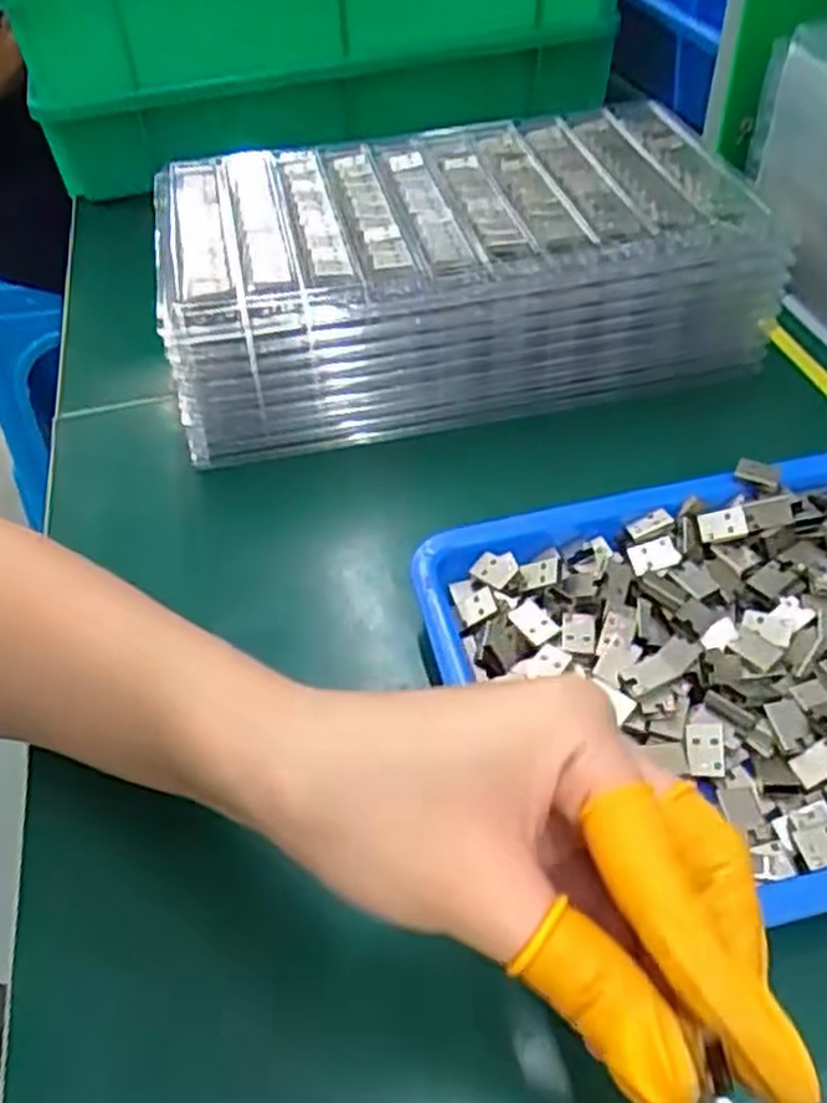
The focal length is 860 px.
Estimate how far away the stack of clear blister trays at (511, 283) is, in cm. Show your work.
Endpoints: (158, 332), (785, 235)
Actual size ~ 34.7 cm
Size in the image = sqrt((785 - 158)**2 + (332 - 235)**2) = 634 px
Depth = focal length * actual size / size in the image = 860 * 34.7 / 634 = 47.1 cm
